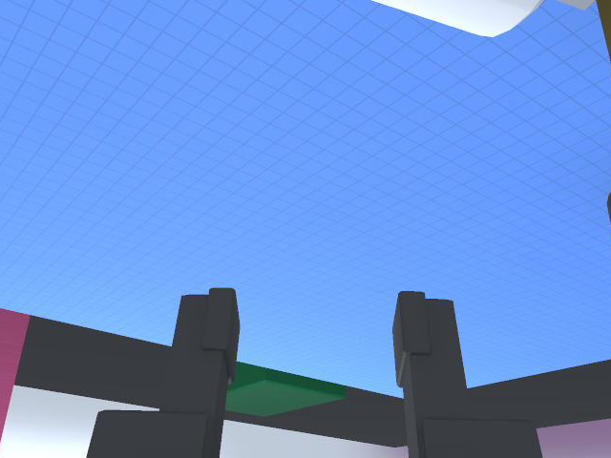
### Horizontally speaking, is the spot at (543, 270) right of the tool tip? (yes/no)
yes

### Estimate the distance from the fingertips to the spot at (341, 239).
around 17.9 cm

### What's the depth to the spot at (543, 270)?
around 35.0 cm

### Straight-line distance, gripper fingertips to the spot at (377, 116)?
around 10.7 cm

